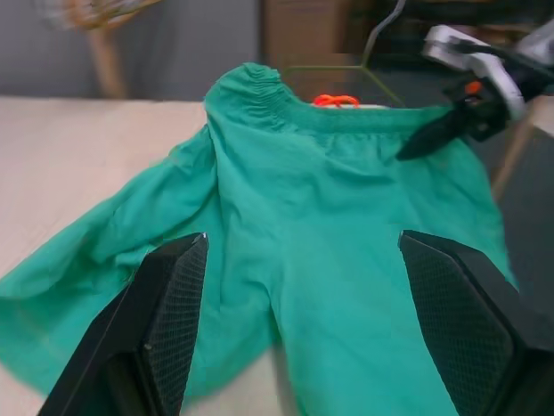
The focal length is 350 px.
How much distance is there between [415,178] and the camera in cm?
36.6

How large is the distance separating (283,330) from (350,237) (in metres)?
0.120

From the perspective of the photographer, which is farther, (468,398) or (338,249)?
(338,249)

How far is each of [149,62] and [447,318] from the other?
89.7cm

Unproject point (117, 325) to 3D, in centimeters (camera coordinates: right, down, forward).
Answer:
(-2.9, 2.2, 6.4)

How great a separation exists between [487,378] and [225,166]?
29.3 cm

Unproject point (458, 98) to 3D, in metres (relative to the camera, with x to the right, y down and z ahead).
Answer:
(0.169, -0.103, 0.329)

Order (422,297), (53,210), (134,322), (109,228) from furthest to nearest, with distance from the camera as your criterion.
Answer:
(53,210) > (109,228) > (422,297) > (134,322)

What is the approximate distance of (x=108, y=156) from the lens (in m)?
0.475

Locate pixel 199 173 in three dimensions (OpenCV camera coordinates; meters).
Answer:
(-0.074, -0.033, 0.339)

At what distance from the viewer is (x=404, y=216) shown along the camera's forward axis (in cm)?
34.5

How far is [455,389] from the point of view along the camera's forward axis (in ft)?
0.242

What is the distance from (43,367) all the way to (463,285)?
0.864ft

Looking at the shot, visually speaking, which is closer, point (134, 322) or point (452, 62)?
point (134, 322)

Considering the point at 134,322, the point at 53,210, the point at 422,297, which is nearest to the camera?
the point at 134,322

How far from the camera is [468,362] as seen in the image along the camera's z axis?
70mm

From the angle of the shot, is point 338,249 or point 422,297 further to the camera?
point 338,249

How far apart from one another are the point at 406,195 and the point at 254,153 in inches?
6.30

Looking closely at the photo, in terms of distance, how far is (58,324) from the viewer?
0.821 ft

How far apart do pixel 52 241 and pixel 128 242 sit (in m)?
0.057

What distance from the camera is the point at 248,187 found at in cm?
34.2

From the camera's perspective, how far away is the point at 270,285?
272 mm

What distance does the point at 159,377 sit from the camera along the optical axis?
65 mm
